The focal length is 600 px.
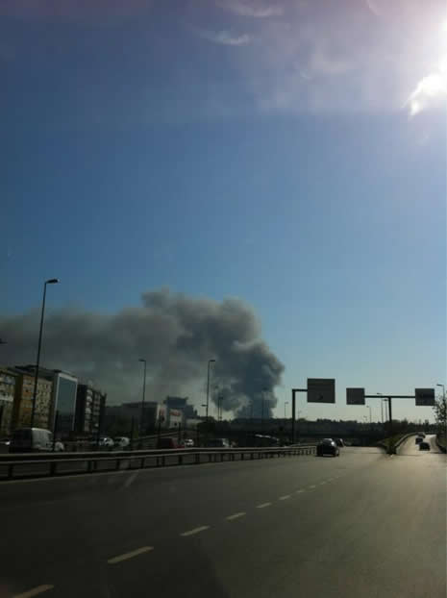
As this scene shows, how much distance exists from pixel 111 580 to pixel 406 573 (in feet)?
12.2

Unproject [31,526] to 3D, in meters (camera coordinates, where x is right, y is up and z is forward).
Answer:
(-3.29, -3.89, 10.27)

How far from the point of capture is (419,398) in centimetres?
7106

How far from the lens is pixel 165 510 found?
12945 mm

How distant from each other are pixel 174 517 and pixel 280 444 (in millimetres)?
63537

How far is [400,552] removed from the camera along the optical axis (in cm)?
905

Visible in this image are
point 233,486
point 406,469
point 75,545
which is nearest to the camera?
point 75,545

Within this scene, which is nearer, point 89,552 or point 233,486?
point 89,552

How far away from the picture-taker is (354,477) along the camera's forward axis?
26844 mm

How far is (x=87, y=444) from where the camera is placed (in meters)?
59.6

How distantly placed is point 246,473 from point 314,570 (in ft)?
64.6

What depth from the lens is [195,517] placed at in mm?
11898

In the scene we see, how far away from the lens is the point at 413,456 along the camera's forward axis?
59.5 metres

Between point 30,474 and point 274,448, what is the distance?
1258 inches

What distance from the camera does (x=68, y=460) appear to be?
71.7 ft

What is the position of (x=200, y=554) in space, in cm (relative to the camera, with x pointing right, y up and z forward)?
(-32, -352, 827)

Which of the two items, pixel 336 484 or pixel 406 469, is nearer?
pixel 336 484

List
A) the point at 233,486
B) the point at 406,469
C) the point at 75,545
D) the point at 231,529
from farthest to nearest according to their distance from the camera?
the point at 406,469 → the point at 233,486 → the point at 231,529 → the point at 75,545

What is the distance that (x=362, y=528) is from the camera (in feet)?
37.4

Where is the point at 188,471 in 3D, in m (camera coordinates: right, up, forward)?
(-1.58, -7.86, 27.33)

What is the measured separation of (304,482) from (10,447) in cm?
2233

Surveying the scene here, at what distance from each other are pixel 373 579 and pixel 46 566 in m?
3.99

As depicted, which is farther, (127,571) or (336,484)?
(336,484)
